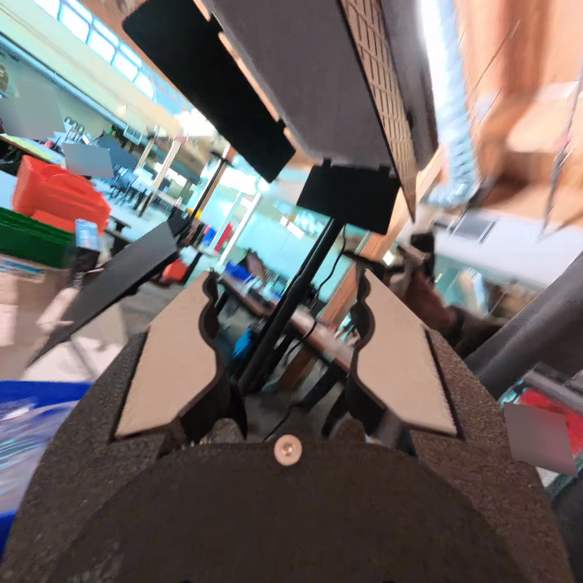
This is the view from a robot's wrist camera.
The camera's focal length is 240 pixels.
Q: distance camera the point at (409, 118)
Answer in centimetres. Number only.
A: 24.9
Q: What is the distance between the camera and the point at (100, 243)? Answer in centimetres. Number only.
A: 80.4
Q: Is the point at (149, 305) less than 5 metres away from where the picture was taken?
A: yes
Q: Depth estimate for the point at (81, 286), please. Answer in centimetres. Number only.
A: 71.3
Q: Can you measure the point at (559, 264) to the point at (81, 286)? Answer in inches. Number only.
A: 153.4
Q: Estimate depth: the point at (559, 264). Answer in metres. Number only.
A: 2.564
